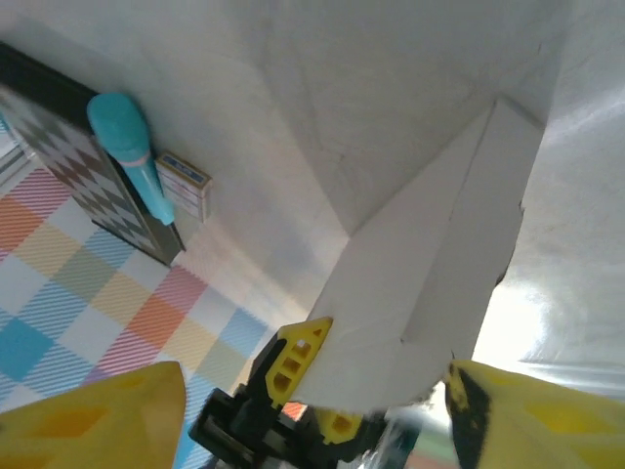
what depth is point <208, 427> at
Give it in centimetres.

I'd estimate 22.6 cm.

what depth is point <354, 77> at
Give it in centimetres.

I'd estimate 21.6 cm.

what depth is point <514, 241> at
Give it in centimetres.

I'd estimate 15.8 cm.

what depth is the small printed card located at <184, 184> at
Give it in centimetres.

I'd estimate 40.8 cm.

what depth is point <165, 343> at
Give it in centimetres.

I'd estimate 81.9 cm.

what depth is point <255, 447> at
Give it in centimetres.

I'd estimate 22.6 cm.

